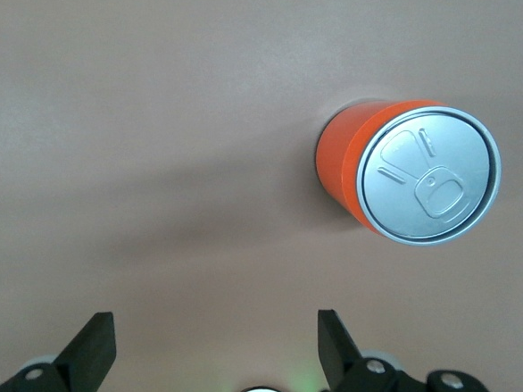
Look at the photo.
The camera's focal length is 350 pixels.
Question: how far do the fingers have to go forward to get to the orange can located at column 411, row 176
[cm] Reply in plain English.
Answer: Looking down the gripper's axis, the fingertips are behind the orange can located at column 411, row 176 by 23.8cm.

Question: Is the orange can located at column 411, row 176 located on the left relative to the gripper in this image?
Answer: No

